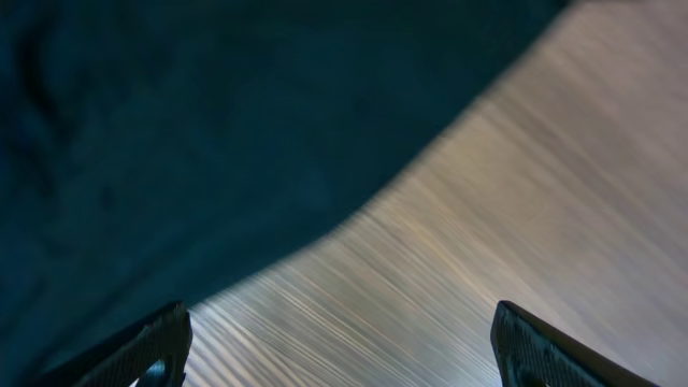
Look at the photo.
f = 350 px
Q1. How close are the fingertips to the black fabric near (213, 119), distance-wise? Measure in cm. No need to be exact.
A1. 18 centimetres

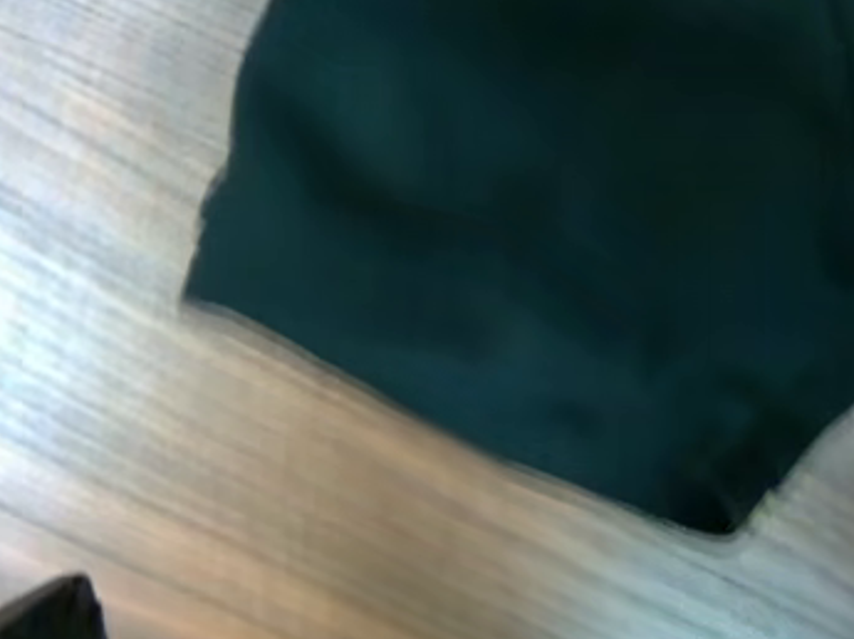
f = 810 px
Q2. How close are the fingertips to the black garment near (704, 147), distance-wise? Measure in cm. No need to be exact.
A2. 11 centimetres

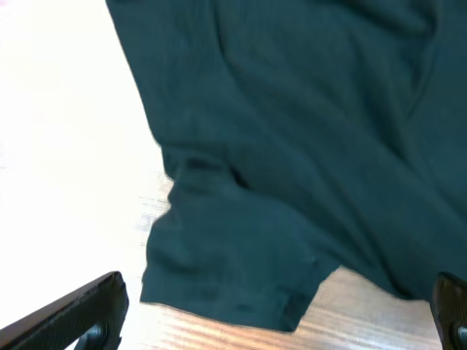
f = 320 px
Q3. How close are the fingertips to the black garment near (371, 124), distance-wise? Measure in cm. No need to be exact.
A3. 24 centimetres

